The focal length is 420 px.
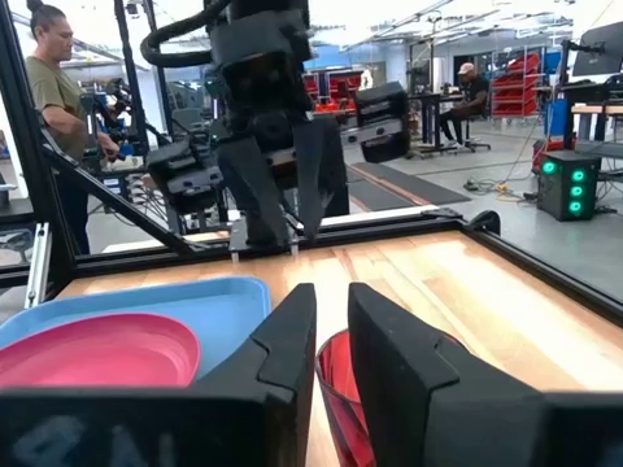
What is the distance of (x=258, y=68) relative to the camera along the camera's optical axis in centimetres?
25.3

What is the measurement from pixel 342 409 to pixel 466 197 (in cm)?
422.2

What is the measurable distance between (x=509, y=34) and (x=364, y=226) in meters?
5.483

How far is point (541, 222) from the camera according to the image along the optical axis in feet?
11.441

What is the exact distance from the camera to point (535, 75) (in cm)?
491.2

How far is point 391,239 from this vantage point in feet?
2.659

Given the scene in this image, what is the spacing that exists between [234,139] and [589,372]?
37.4cm

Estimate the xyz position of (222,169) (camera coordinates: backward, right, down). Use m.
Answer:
(-0.269, -0.058, -0.042)

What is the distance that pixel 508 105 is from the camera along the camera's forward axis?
5.203 meters

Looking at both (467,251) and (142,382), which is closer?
(142,382)

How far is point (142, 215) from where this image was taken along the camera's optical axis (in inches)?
31.08

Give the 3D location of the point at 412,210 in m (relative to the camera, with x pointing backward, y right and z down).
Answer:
(-0.938, 0.221, -0.050)

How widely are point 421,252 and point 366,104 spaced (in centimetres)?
47.5

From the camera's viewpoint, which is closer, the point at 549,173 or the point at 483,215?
the point at 483,215

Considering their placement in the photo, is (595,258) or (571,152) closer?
(595,258)

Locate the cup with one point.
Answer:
[348, 379]

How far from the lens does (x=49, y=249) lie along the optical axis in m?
0.734

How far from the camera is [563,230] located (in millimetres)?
3295
